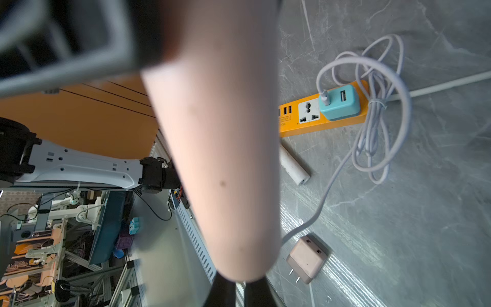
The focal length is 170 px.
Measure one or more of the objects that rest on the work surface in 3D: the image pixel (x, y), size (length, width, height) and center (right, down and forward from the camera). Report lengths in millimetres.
- pink plug adapter: [306, 258], [61, 39, 29], [94, 153, 271] mm
- white cylinder: [299, 176], [74, 23, 21], [84, 19, 313] mm

